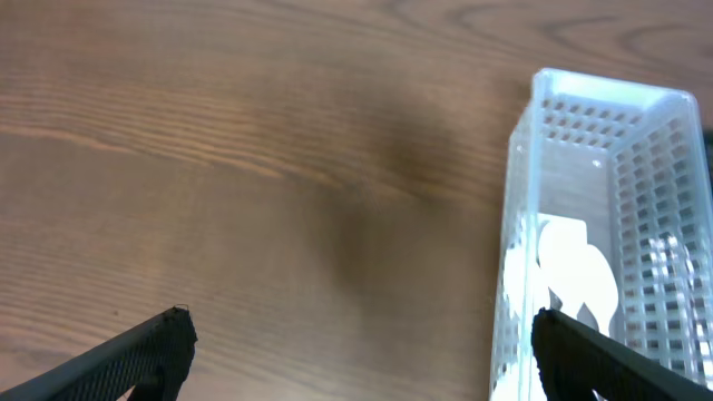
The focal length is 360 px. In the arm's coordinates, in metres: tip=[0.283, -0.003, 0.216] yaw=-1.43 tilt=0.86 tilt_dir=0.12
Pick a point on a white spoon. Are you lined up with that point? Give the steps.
White spoon: pixel (599, 290)
Spot straight below the gripper: (351, 346)
Error right in the image: about 0.224 m
Error up in the image: about 0.047 m
Image right, in the arm's axes = (cos(yaw), sin(yaw)) = (cos(-1.43), sin(-1.43)) = (0.140, -0.990)
Image up, in the arm's axes = (-sin(yaw), cos(yaw)) = (0.990, 0.140)
Move = error right * image right + error up * image up = 0.224 * (0.140, -0.990) + 0.047 * (0.990, 0.140) = (0.078, -0.215) m
Target = tip + move = (0.283, -0.003) + (0.078, -0.215) = (0.361, -0.218) m
Length of the move = sqrt(0.078^2 + (-0.215)^2) = 0.229 m
Lined up (within 0.02 m)? 0.229 >= 0.02, so no
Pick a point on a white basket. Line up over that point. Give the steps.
White basket: pixel (607, 168)
Spot straight below the gripper: (351, 346)
Error right in the image: about 0.260 m
Error up in the image: about 0.169 m
Image right, in the arm's axes = (cos(yaw), sin(yaw)) = (cos(-1.43), sin(-1.43)) = (0.140, -0.990)
Image up, in the arm's axes = (-sin(yaw), cos(yaw)) = (0.990, 0.140)
Move = error right * image right + error up * image up = 0.260 * (0.140, -0.990) + 0.169 * (0.990, 0.140) = (0.204, -0.234) m
Target = tip + move = (0.283, -0.003) + (0.204, -0.234) = (0.487, -0.237) m
Length of the move = sqrt(0.204^2 + (-0.234)^2) = 0.310 m
Lined up to begin with (within 0.02 m)? 0.310 >= 0.02, so no
